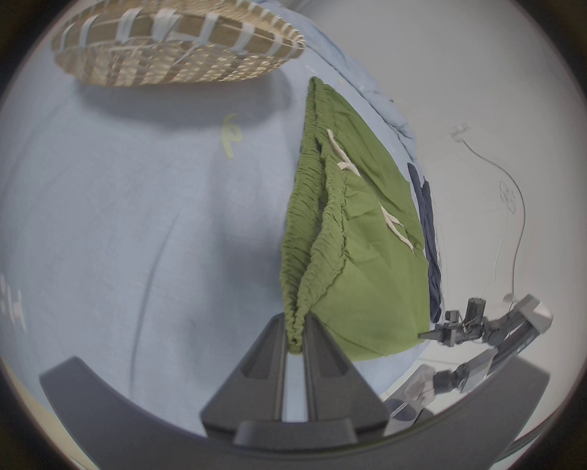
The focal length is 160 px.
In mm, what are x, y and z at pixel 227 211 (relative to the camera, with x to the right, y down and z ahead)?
(-46, -17, 105)

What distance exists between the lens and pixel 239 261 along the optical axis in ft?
0.340

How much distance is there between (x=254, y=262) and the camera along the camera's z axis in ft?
0.360

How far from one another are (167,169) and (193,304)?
8.8 cm

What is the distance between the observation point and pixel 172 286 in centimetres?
7.5

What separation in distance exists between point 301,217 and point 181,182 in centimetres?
9.3

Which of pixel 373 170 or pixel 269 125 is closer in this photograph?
pixel 269 125

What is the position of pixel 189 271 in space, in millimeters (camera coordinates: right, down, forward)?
(-62, 22, 83)

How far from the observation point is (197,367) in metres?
0.070

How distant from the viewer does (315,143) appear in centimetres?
16.6

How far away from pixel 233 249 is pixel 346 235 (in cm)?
9.4

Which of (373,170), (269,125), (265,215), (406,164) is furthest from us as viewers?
(406,164)

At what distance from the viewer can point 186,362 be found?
67mm

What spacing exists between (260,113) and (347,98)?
1.193 ft

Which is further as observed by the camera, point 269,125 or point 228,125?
point 269,125

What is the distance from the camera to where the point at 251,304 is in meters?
0.102

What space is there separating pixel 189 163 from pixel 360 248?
0.525ft

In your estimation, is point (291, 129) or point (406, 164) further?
point (406, 164)

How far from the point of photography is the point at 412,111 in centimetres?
111.3

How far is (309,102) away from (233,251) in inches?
9.66

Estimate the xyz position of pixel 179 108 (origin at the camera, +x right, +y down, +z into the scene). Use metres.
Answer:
(-0.094, -0.104, 0.089)

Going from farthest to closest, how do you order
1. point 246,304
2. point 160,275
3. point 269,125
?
point 269,125
point 246,304
point 160,275

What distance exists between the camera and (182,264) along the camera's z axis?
0.081 meters
